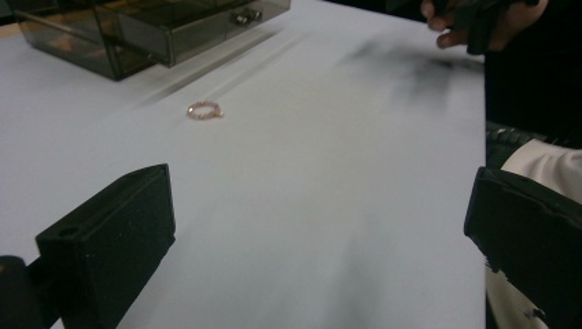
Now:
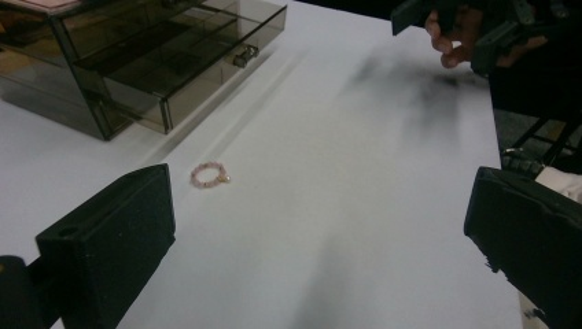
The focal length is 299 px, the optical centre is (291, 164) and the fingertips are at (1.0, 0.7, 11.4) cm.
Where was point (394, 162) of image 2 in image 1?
[380, 117]
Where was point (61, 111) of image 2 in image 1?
[81, 54]
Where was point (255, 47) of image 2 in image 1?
[260, 12]
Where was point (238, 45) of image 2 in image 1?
[243, 6]
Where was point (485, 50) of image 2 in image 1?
[465, 11]
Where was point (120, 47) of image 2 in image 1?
out of view
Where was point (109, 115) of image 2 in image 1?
[122, 59]
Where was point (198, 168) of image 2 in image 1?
[195, 105]
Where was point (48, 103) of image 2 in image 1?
[70, 46]
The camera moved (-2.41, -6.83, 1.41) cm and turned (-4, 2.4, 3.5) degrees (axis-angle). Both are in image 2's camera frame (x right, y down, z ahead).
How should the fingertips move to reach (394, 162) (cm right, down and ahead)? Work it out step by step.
In image 1: (380, 117)
Lens distortion: small
Corrected for the turn = (380, 117) rotated by (4, -2.4, -3.5) degrees = (364, 91)
Shift in y = 91 - 162 = -71 px
Pixels from centre = 91 - 164 = -73 px
Depth = (focal length * move down - pixels from centre * move ahead) / shift = (299 * (-6.83) - (-73) * 1.41) / (-71) = (-2042.17 - (-102.93)) / (-71) = -1939.24 / (-71) = 27.3 cm
Right of the camera = (x - centre x) * depth / focal length = (394 - 291) * 27.3 / 299 = 9.4 cm
Down from the camera = (y - centre y) * depth / focal length = (162 - 164) * 27.3 / 299 = -0.2 cm
From the fingertips = (right, down, depth) - fingertips = (9.4, -0.2, 27.3) - (1.0, 0.7, 11.4) = (8.4, -0.9, 15.9) cm
Would closing now pinch that exact spot? no
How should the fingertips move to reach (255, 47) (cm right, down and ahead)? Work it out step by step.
In image 1: (260, 12)
Lens distortion: small
Corrected for the turn = (260, 12) rotated by (4, -2.4, -3.5) degrees = (235, -14)
Shift in y = -14 - 47 = -61 px
Pixels from centre = -14 - 164 = -178 px
Depth = (focal length * move down - pixels from centre * move ahead) / shift = (299 * (-6.83) - (-178) * 1.41) / (-61) = (-2042.17 - (-250.98)) / (-61) = -1791.19 / (-61) = 29.4 cm
Right of the camera = (x - centre x) * depth / focal length = (255 - 291) * 29.4 / 299 = -3.5 cm
Down from the camera = (y - centre y) * depth / focal length = (47 - 164) * 29.4 / 299 = -11.5 cm
From the fingertips = (right, down, depth) - fingertips = (-3.5, -11.5, 29.4) - (1.0, 0.7, 11.4) = (-4.5, -12.2, 18.0) cm
Would closing now pinch that exact spot? no
